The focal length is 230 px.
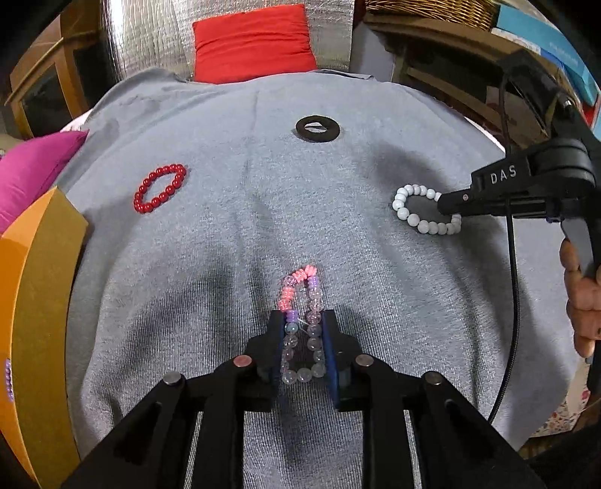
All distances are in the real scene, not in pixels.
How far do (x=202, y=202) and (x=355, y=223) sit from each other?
0.410 feet

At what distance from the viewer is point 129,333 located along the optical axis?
118 millimetres

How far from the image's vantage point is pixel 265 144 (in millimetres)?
224

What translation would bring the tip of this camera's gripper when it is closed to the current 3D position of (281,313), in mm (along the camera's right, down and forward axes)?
(-9, -7, -17)

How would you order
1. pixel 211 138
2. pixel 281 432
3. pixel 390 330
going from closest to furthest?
pixel 281 432 → pixel 390 330 → pixel 211 138

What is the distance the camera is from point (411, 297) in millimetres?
131

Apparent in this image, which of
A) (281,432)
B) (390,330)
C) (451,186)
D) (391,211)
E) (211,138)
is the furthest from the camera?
(211,138)

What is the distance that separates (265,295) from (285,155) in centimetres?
14.6

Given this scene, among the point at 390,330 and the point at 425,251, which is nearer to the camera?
the point at 390,330

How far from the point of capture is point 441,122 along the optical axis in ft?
0.992

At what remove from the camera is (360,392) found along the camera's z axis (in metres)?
0.064

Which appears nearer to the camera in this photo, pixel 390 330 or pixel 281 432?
pixel 281 432

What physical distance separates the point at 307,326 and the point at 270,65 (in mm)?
753

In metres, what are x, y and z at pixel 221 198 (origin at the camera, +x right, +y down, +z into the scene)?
(-0.065, -0.049, 0.179)

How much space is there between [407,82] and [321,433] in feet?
3.942

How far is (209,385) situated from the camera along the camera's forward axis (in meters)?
0.065

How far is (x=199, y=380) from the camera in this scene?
2.60 inches

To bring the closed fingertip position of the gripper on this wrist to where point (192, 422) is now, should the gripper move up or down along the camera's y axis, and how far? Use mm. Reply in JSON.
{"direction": "down", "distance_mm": 18}

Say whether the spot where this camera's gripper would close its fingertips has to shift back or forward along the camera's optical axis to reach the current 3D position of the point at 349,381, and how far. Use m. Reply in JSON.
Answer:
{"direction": "back", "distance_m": 0.062}

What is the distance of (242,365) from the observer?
0.236 feet

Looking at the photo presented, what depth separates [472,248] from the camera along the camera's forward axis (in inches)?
6.01

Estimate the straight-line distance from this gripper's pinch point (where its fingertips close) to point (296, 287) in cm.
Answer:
1.9

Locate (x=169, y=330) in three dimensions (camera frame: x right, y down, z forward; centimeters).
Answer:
(-8.0, 4.4, 12.1)

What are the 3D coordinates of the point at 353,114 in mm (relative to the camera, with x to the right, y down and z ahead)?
(77, -206, 280)

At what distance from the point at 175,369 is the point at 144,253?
0.323ft

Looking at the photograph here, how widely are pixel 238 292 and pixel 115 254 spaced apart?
13.0cm

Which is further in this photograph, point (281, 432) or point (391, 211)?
point (391, 211)
